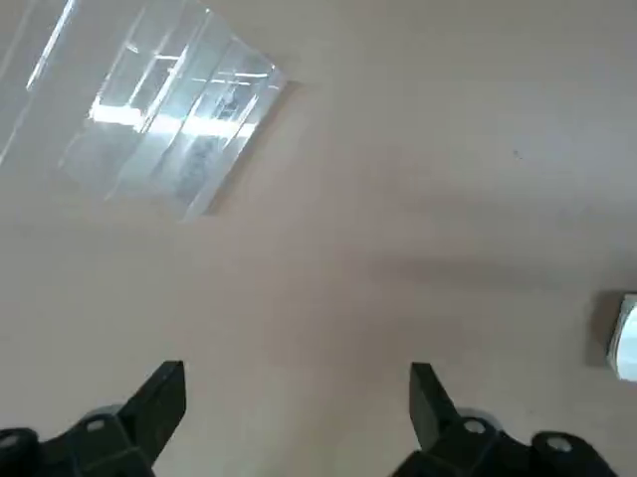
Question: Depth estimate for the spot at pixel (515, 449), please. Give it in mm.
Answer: Close to 96 millimetres.

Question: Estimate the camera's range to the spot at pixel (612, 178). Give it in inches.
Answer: Somewhere near 21.2 inches.

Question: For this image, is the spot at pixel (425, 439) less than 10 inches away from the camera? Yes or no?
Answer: Yes

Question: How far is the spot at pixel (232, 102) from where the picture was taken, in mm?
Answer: Its depth is about 532 millimetres.

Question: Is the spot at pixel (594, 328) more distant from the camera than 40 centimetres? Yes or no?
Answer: Yes

